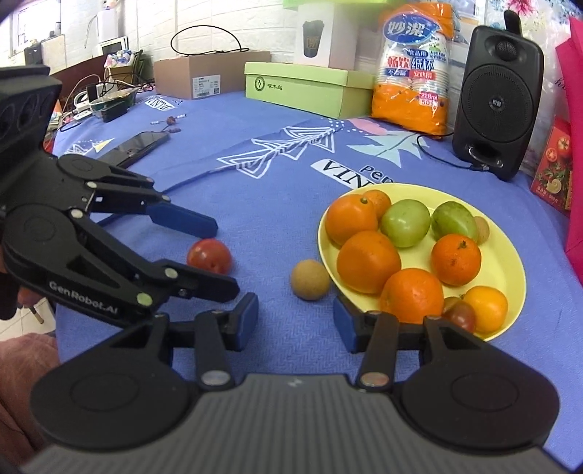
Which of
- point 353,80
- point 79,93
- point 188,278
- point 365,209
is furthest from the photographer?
point 79,93

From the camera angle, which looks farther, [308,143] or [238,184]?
[308,143]

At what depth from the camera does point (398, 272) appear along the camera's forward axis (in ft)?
0.496

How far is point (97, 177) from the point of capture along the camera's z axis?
0.490 feet

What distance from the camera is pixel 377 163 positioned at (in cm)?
32.8

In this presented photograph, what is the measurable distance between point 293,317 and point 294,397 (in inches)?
4.61

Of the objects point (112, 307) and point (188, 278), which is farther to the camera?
point (188, 278)

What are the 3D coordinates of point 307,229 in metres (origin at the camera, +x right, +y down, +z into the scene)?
(0.012, -0.003, 0.228)

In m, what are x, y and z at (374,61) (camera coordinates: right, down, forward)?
(0.179, -0.378, 0.491)

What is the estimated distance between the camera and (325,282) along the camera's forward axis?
16.6 centimetres

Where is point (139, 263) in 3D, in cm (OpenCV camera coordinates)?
(-7.4, 1.4, 11.5)

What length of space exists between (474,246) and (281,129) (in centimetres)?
32.5

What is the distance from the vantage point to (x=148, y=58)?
1216 millimetres

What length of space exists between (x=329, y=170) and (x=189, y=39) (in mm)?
1103

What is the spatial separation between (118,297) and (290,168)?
9.70 inches

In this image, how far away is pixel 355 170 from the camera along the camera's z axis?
0.315 m

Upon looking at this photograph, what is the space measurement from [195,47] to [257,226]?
43.38 inches

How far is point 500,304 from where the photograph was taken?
0.134 m

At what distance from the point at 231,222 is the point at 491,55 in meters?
0.420

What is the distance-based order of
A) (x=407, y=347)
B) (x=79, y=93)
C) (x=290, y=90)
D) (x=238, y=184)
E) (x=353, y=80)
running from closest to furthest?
(x=407, y=347) → (x=238, y=184) → (x=353, y=80) → (x=290, y=90) → (x=79, y=93)

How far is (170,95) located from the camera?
2.196ft

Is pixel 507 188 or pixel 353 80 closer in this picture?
pixel 507 188

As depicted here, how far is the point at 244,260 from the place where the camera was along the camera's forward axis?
201 millimetres
